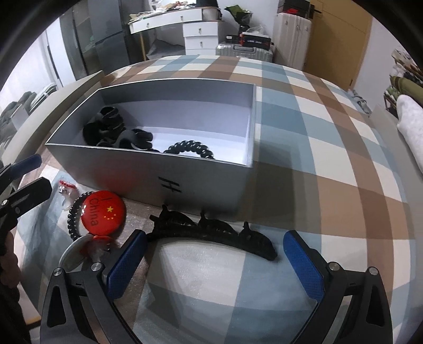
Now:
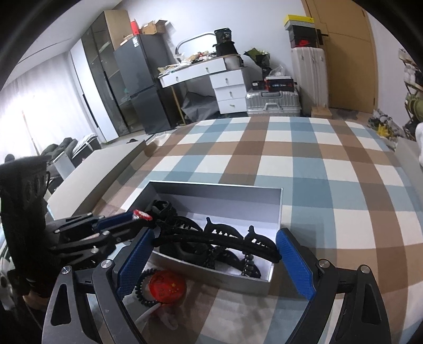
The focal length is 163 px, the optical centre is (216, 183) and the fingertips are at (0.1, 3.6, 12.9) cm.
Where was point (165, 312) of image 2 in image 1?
[97, 249]
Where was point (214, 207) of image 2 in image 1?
[166, 113]
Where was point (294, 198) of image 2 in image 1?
[264, 119]
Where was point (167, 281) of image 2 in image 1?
[103, 204]
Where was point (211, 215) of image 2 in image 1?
[163, 126]
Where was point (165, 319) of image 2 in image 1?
[97, 258]
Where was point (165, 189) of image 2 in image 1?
[114, 96]
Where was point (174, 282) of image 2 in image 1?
[112, 205]
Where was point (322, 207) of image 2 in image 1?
[296, 132]
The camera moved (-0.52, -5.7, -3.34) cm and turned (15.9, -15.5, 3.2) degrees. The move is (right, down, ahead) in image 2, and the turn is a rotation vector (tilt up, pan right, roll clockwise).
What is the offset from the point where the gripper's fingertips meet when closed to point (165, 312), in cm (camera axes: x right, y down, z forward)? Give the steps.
Same point in image 1: (97, 249)
Lens distortion: too large to triangulate
Depth ≈ 12.6 cm
Right of the camera ≈ -5.4 cm
Down from the camera ≈ 13.6 cm
From the fingertips = (right, down, depth) − fingertips = (-5.4, 13.6, 12.6) − (0.1, 3.6, 12.9) = (-5.5, 10.0, -0.3) cm
Would closing now pinch that exact spot? no
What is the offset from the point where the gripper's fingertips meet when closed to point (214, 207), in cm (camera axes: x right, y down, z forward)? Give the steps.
Same point in image 1: (166, 113)
Lens distortion: too large to triangulate
Depth ≈ 21.5 cm
Right of the camera = (x − centre x) × depth ÷ focal length = (214 − 216) × 21.5 ÷ 163 = -0.3 cm
Down from the camera = (y − centre y) × depth ÷ focal length = (207 − 183) × 21.5 ÷ 163 = 3.2 cm
From the fingertips = (right, down, depth) − fingertips = (-0.3, 3.2, 21.5) − (0.1, 3.6, 12.9) = (-0.4, -0.4, 8.6) cm
Would closing now pinch that exact spot? no
